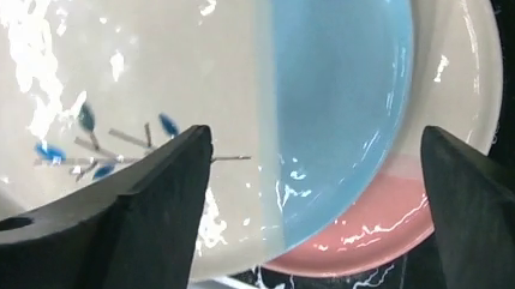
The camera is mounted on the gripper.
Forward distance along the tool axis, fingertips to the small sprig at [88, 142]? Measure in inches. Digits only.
1.2

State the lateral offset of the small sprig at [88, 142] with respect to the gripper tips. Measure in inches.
3.9 left

